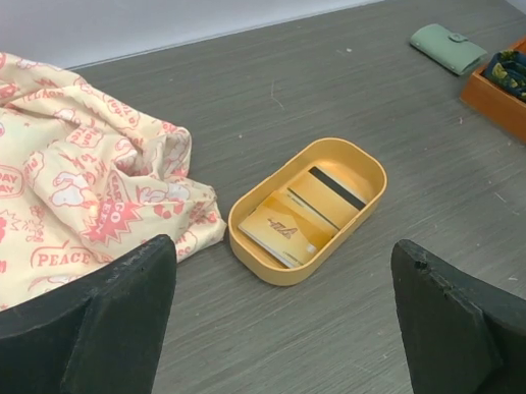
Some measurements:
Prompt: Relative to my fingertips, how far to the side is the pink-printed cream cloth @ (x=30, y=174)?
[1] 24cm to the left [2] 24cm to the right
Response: 1

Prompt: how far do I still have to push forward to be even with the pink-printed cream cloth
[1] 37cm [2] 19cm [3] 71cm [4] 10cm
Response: 2

